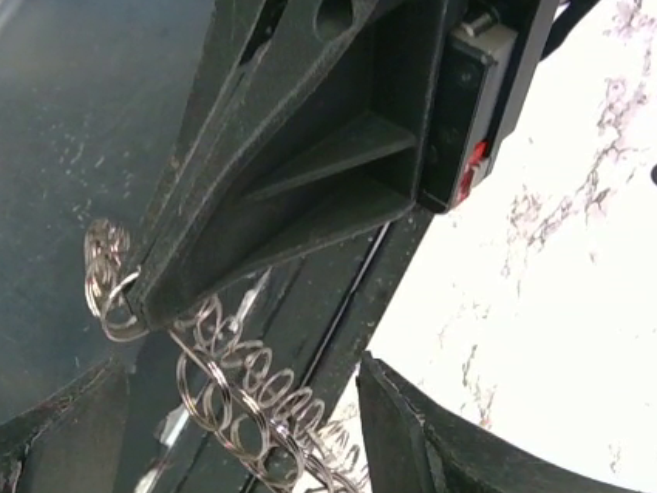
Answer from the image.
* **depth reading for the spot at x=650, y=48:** 50.7 centimetres
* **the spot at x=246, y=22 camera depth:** 13.0 centimetres
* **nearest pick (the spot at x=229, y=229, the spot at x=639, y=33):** the spot at x=229, y=229
